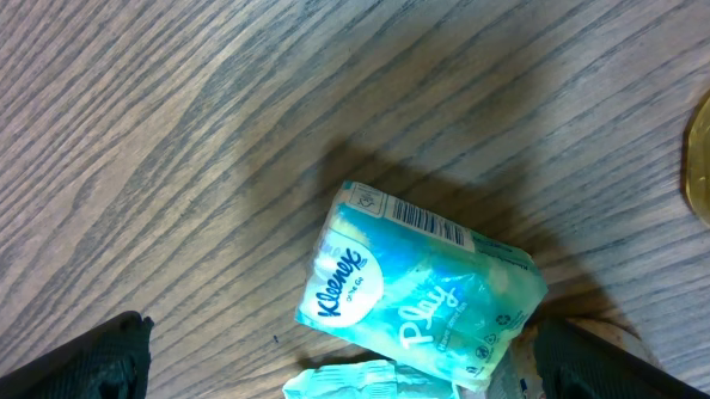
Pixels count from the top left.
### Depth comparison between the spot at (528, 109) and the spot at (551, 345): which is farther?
the spot at (528, 109)

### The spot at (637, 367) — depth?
6.8 cm

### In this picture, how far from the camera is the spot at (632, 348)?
14.5 cm

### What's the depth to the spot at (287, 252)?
16.3 cm

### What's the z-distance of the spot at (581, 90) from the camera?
12.2 cm

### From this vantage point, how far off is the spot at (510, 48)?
12.0 cm

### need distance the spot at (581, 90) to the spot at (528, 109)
1.6 cm

